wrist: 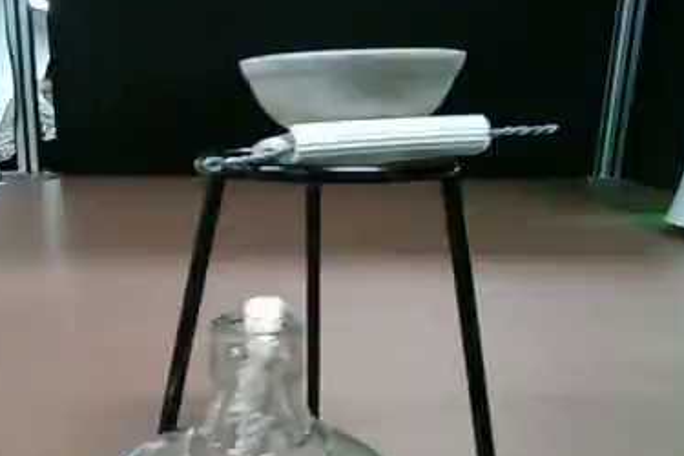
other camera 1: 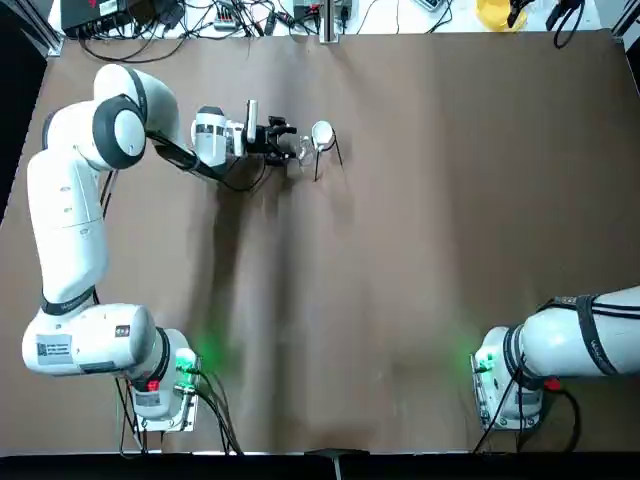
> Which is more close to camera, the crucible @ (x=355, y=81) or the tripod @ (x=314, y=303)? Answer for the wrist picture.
The crucible
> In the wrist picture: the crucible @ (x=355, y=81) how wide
Approximately 1.8 centimeters
